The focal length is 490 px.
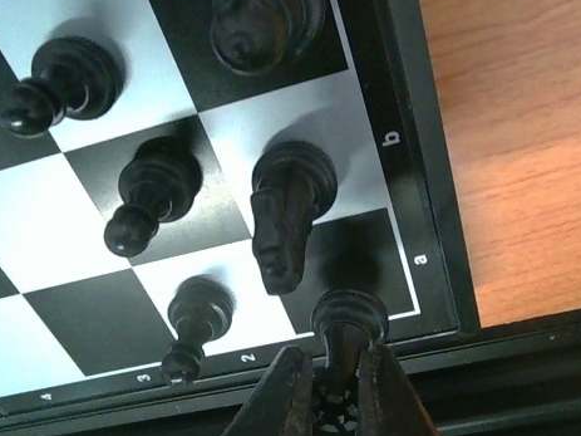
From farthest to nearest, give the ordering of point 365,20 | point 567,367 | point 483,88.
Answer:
point 567,367
point 483,88
point 365,20

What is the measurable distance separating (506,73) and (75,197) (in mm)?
101

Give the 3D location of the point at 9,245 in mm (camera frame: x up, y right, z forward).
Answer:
(-6, -67, 123)

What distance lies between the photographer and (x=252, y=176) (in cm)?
10.5

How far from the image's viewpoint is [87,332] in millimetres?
136

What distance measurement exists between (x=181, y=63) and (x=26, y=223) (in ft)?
0.182

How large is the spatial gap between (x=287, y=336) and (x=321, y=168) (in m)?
0.052

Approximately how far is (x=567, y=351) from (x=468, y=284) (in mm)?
83

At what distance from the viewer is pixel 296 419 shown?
7.0cm

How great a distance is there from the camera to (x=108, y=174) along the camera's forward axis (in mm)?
110

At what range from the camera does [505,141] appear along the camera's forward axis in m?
0.114

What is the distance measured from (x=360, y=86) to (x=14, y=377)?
0.128 m

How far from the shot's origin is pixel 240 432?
0.064 meters

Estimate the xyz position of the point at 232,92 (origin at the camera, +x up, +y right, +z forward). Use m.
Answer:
(0.025, -0.011, 0.097)

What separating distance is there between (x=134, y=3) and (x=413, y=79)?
2.11 inches

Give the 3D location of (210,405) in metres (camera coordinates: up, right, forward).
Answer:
(-0.071, -0.030, 0.191)

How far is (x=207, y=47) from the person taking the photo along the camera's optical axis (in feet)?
0.306

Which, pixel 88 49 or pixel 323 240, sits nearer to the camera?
pixel 88 49

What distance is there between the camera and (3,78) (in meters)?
0.101

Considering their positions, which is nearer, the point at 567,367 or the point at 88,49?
the point at 88,49

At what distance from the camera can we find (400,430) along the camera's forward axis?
62 mm

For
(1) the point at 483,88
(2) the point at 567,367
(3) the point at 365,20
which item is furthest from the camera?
(2) the point at 567,367

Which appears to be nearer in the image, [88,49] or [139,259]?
[88,49]
